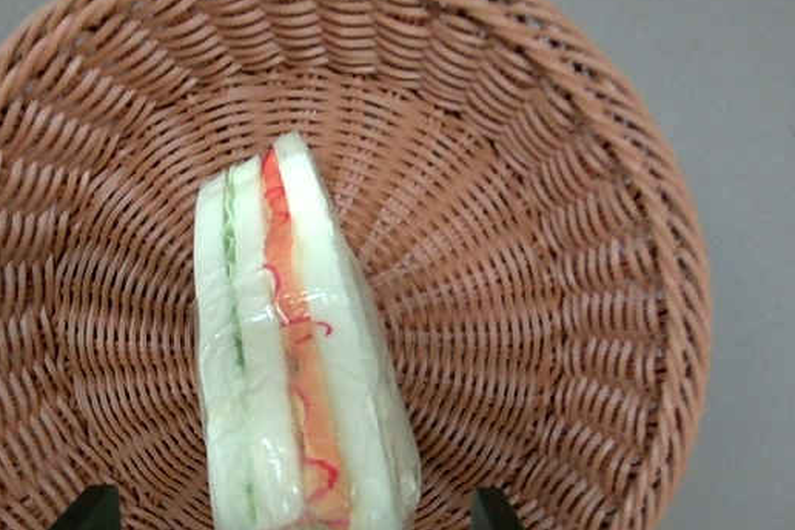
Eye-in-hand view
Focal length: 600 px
[request] fingertips to the sandwich at (296, 392), forward component along the gripper's axis only?
[reply] About 0.3 in
[request] if the hand moves 2 in straight ahead, does it still fall short of the reddish-brown wicker basket at (572, 236)
Yes or no?
[reply] Yes
[request] Does the end effector need a leftward or rightward shift to align with the reddish-brown wicker basket at (572, 236)?
[reply] Right
[request] wrist cam: the sandwich at (296, 392) above or below the jaws' center line, how far
[reply] Up by 1.1 in
[request] Say whether I should move up or down, in my camera's view, to point at the reddish-brown wicker basket at (572, 236).
[reply] Up
